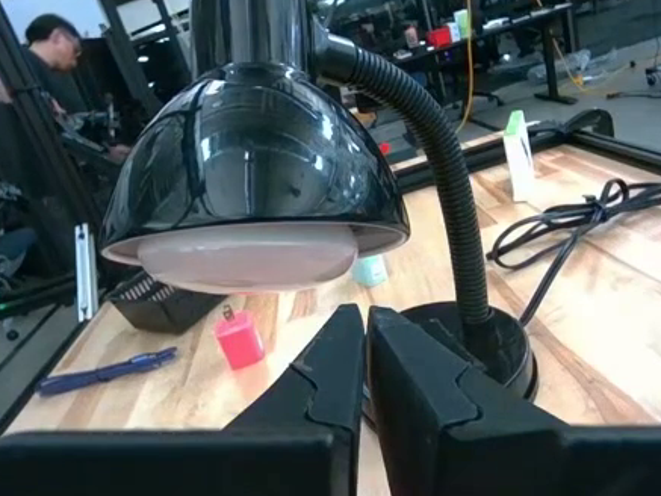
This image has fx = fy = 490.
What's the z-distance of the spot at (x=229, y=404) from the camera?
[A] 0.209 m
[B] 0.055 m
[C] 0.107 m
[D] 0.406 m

D

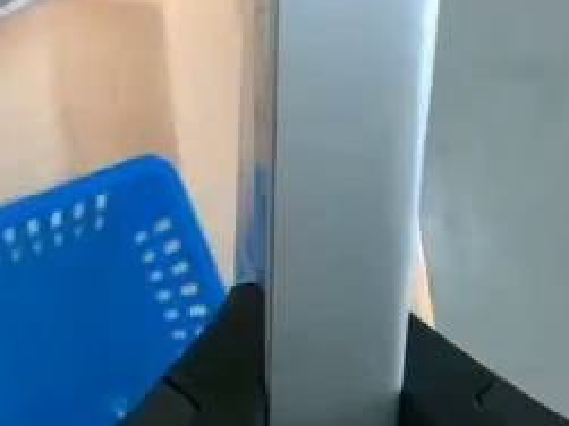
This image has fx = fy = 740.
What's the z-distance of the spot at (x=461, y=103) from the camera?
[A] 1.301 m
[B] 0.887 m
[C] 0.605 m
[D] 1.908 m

A

